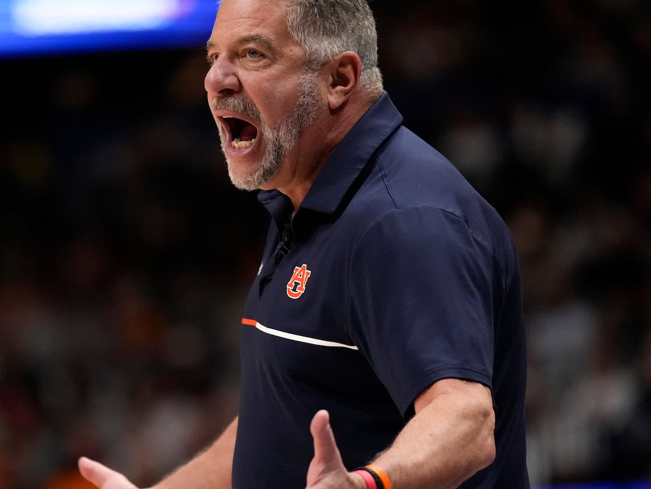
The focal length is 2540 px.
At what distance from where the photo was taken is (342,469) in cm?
383

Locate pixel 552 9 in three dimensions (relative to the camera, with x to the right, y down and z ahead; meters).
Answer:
(1.78, -1.84, 20.03)

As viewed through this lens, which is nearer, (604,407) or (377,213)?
(377,213)

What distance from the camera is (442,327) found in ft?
13.9

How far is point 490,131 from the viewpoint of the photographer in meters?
19.2

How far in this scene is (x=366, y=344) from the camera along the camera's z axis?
450cm

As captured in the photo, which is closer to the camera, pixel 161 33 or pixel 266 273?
pixel 266 273

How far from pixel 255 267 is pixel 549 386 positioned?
346 centimetres

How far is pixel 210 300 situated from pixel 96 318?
90 centimetres

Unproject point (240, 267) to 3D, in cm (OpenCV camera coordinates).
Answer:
(-65, 18, 1949)

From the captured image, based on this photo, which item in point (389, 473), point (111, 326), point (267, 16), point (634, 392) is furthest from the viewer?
point (111, 326)

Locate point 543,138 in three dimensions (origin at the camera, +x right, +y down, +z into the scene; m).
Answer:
(1.64, -0.80, 19.22)

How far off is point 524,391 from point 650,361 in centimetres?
1077

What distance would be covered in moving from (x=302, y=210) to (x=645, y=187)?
13500 millimetres

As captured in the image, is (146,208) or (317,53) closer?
(317,53)

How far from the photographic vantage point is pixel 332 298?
463 centimetres

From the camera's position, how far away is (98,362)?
18585mm

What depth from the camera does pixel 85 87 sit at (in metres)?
22.4

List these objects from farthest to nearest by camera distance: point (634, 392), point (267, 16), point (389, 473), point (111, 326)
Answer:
point (111, 326)
point (634, 392)
point (267, 16)
point (389, 473)

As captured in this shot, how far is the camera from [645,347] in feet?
52.5

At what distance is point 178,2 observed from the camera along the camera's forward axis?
20.7 metres

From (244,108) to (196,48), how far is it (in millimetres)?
16739

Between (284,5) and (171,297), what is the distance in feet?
47.0
